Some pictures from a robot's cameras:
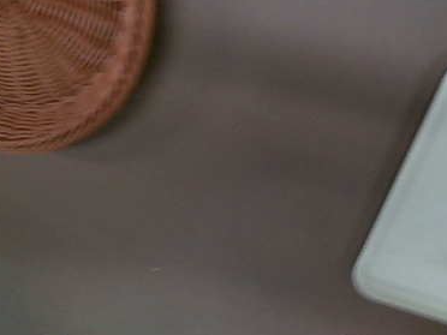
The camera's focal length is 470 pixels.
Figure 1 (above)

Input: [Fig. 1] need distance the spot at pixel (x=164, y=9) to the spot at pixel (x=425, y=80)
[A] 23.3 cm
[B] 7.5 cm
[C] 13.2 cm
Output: [A]
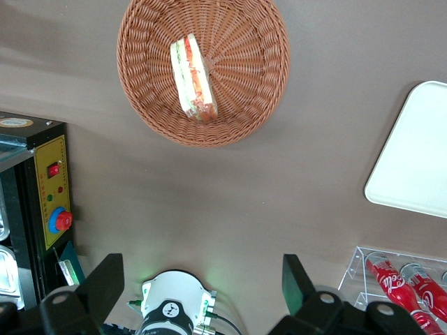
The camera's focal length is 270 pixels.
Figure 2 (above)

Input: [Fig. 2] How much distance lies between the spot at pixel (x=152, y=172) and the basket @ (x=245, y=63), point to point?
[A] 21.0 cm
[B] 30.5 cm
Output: [B]
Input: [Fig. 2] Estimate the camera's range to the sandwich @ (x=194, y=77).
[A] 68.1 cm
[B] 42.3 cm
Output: [B]
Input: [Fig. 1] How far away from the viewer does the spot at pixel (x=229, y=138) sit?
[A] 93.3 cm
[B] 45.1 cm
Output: [B]
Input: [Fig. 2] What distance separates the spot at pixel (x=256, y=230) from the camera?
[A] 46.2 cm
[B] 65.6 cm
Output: [B]
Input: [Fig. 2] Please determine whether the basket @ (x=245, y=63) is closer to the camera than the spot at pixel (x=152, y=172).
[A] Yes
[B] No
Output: [A]
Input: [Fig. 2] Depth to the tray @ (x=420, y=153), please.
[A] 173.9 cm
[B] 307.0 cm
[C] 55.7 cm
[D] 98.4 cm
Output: [C]
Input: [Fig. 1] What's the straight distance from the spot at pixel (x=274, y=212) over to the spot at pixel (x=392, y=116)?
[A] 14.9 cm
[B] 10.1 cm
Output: [A]
